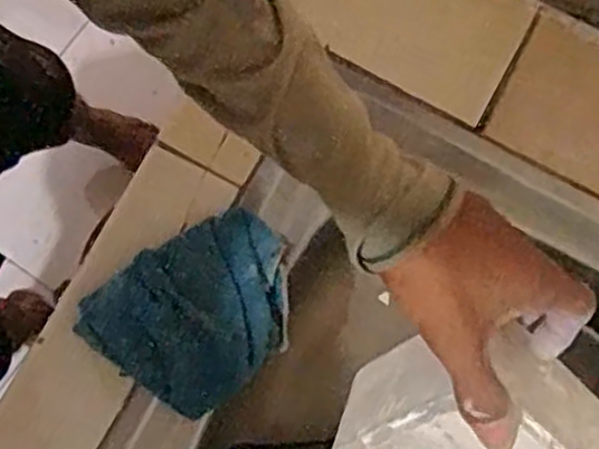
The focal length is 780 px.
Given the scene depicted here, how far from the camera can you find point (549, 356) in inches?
17.13

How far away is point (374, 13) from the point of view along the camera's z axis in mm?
608

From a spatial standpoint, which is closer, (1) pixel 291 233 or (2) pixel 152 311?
(2) pixel 152 311

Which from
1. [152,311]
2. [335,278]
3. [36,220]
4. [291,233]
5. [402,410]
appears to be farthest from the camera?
[36,220]

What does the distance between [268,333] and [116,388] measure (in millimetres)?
110

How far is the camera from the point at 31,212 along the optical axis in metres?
1.407

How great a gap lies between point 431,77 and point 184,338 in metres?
0.270

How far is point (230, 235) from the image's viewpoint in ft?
1.799

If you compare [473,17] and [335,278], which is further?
[335,278]

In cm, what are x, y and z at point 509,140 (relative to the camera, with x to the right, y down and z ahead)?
(15.7, -6.3, 59.3)

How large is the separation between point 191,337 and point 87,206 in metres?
0.971

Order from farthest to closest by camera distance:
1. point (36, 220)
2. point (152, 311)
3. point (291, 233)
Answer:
1. point (36, 220)
2. point (291, 233)
3. point (152, 311)

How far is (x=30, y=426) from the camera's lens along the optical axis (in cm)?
52.1

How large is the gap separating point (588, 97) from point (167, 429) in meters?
0.397

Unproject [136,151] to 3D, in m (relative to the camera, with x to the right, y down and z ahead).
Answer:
(-0.294, -0.132, 1.405)

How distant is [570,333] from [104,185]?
1123mm

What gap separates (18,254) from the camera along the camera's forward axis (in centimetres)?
140.6

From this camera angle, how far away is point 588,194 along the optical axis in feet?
1.948

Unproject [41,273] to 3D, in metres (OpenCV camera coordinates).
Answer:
(-0.473, 0.089, 1.418)

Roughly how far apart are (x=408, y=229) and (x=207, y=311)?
20.3 centimetres

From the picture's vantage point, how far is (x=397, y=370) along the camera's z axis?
458mm

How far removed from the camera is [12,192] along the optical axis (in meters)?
1.395
